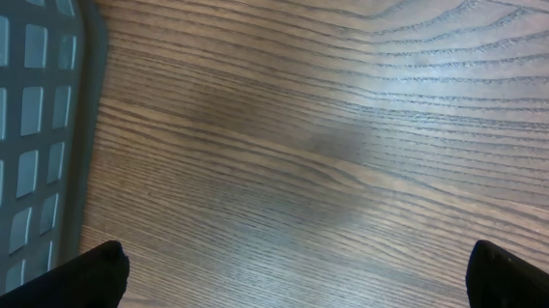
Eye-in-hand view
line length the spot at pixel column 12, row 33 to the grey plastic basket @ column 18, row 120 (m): 0.04
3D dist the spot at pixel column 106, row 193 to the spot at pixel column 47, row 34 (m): 0.14
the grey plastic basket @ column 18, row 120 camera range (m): 0.16
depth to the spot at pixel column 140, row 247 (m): 0.27
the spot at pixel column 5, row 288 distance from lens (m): 0.18
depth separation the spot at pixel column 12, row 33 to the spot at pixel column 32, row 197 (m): 0.04
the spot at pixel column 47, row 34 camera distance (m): 0.17
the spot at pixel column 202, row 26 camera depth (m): 0.22
